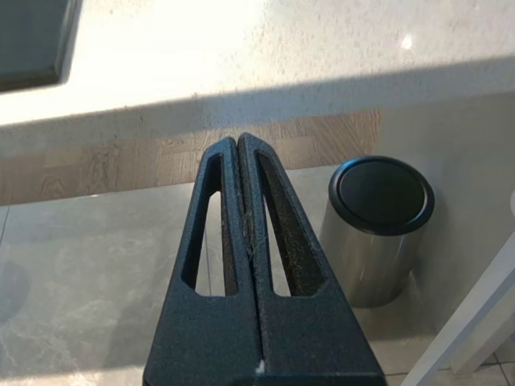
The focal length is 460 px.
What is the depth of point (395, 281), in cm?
98.5
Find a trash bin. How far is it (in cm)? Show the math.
Pixel: (381, 193)
Endpoints: (325, 215), (416, 248)
Apparent size = √((416 − 325)² + (248 − 215)²) = 97 px
Actual size ≈ 18.5 cm
Depth = focal length × actual size ÷ apparent size = 460 × 18.5 ÷ 97 = 87.7 cm
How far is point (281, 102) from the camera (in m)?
0.361
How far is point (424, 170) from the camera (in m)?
0.951
